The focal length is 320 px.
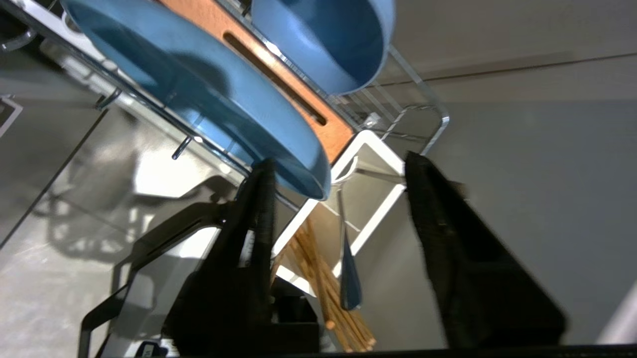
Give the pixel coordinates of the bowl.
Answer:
(328, 40)

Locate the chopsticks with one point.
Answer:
[324, 293]

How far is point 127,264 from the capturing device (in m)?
0.819

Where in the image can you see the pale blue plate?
(199, 94)

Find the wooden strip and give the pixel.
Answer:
(298, 99)

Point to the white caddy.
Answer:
[378,209]

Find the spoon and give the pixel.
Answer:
[348, 268]

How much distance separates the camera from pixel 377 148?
306 millimetres
